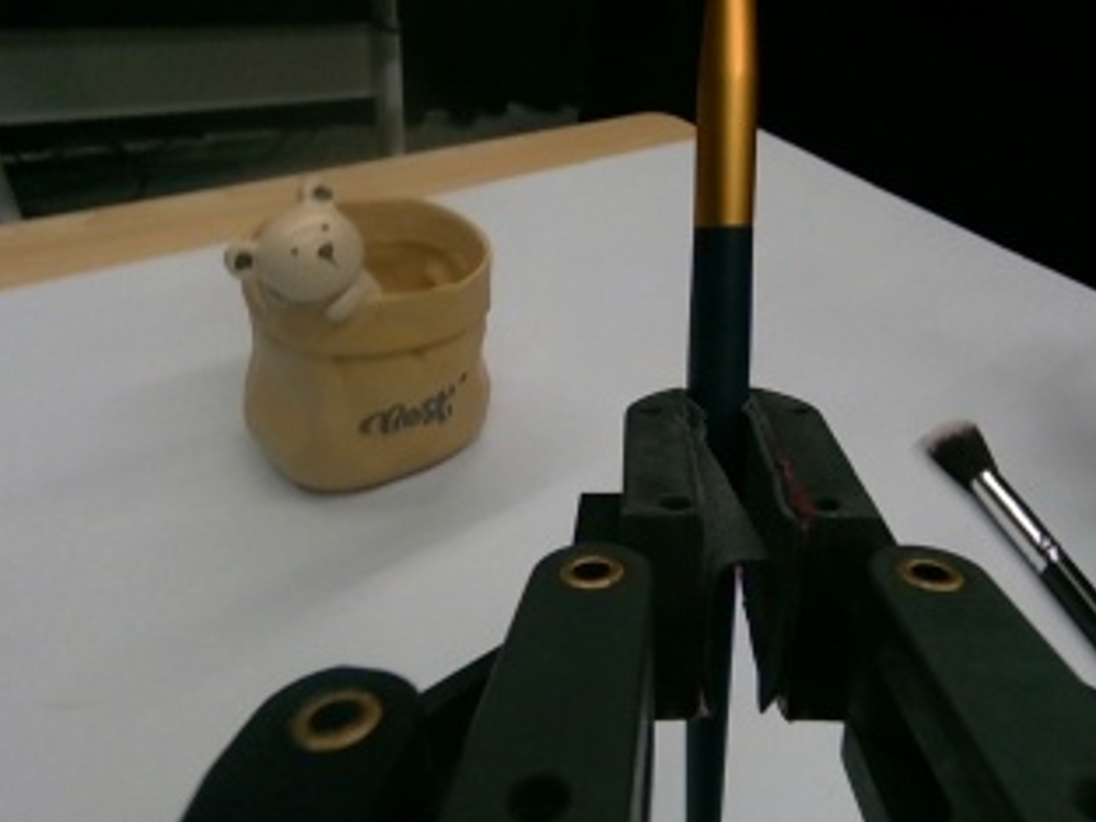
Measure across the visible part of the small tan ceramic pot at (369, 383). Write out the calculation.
Real size ~ 10.0 cm
Opposite edges: (365, 204), (365, 484)
Apparent size = 484 - 204 = 280 px
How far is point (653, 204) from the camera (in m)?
0.490
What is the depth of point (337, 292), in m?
0.212
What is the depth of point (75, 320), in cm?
31.2
